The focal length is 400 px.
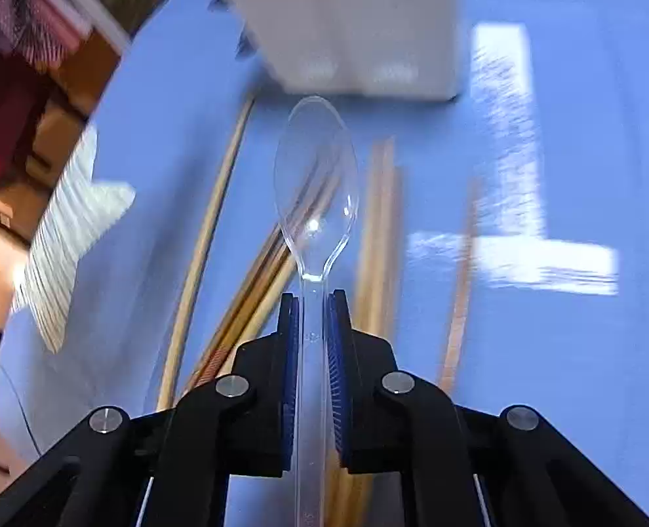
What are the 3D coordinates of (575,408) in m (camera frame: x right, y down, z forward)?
(0.129, 0.079, 0.170)

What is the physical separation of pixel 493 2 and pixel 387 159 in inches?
7.19

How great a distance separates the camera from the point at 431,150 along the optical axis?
240 millimetres

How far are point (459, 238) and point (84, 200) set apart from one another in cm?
31.9

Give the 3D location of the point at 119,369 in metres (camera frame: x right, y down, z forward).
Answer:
(-0.142, 0.079, 0.253)

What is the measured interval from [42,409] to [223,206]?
0.773ft

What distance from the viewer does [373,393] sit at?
80 mm

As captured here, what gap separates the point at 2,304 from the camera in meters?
1.443

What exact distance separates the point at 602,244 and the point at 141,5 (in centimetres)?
147.1

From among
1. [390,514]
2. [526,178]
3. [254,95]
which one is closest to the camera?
[390,514]

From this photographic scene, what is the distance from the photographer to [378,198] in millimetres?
239

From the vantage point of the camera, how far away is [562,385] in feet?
0.578

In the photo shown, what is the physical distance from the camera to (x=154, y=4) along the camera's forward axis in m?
1.161

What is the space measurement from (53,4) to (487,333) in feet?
4.117

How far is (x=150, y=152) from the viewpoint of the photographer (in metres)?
0.316

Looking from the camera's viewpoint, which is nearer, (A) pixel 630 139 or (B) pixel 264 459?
(B) pixel 264 459

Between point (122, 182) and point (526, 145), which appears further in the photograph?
point (122, 182)

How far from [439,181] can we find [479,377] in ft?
0.381

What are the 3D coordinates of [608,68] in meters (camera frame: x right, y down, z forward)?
(0.213, -0.134, 0.217)

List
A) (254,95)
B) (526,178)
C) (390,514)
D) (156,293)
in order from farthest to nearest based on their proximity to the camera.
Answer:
(254,95)
(156,293)
(526,178)
(390,514)

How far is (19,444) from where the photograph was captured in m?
0.258

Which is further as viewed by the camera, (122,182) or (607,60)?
(122,182)

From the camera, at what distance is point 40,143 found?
1655mm
